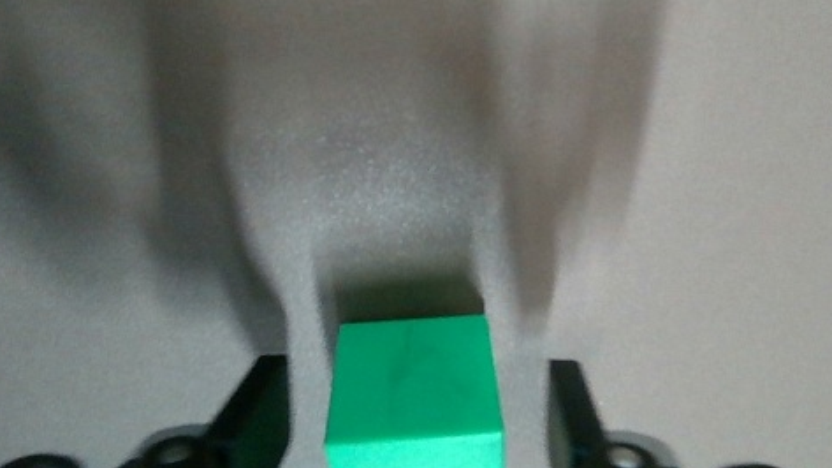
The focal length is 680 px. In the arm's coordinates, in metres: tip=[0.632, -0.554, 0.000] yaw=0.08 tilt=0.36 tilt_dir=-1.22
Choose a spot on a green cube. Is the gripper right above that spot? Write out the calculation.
Green cube: at (412, 428)
Spot straight below the gripper: (418, 420)
Offset right in the image ≈ -0.002 m
Offset up in the image ≈ 0.022 m
Image right, in the arm's axes = (cos(yaw), sin(yaw)) = (cos(0.08), sin(0.08)) = (0.997, 0.080)
Image up, in the arm's axes = (-sin(yaw), cos(yaw)) = (-0.080, 0.997)
Move = offset right × image right + offset up × image up = -0.002 × (0.997, 0.080) + 0.022 × (-0.080, 0.997) = (-0.004, 0.022) m
New position = tip + move = (0.632, -0.554) + (-0.004, 0.022) = (0.628, -0.532) m
Distance to move = √((-0.004)² + 0.022²) = 0.022 m
Lined up (within 0.02 m)? 0.022 ≥ 0.02, so no
